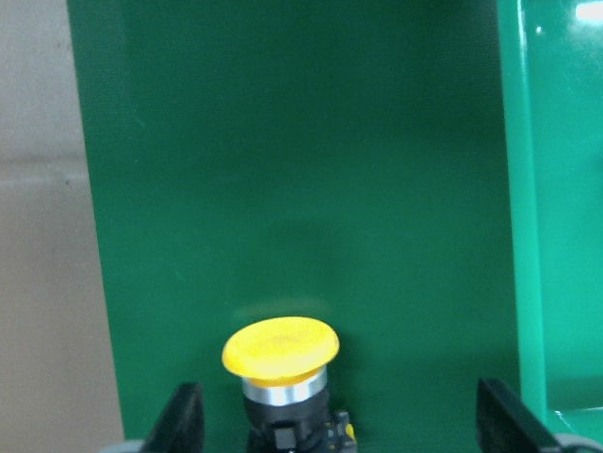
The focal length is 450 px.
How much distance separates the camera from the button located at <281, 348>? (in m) 0.146 m.
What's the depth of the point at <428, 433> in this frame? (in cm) 16.5 cm.
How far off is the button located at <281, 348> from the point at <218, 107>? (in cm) 8.4 cm.
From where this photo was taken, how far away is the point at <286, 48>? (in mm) 152 mm.
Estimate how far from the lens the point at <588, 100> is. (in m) 0.221 m.
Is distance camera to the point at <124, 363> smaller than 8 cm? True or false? False.
